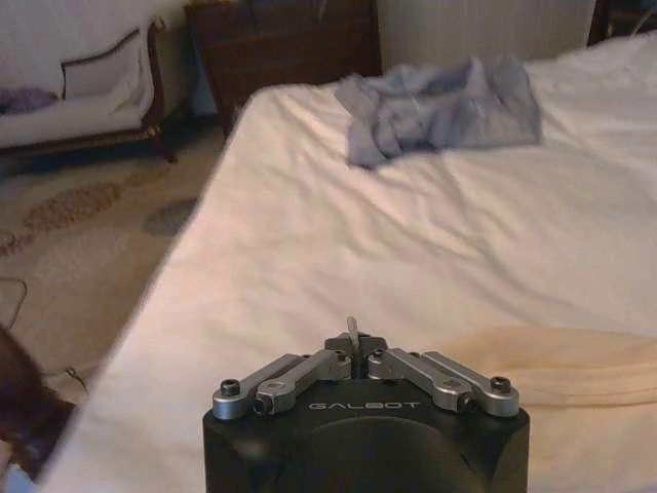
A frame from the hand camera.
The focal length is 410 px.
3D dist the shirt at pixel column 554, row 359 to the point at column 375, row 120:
0.60 m
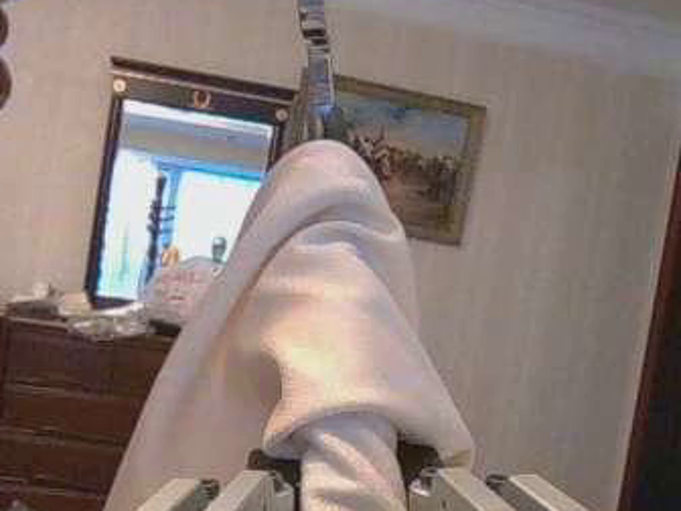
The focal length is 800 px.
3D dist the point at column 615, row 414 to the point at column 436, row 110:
1.61 m
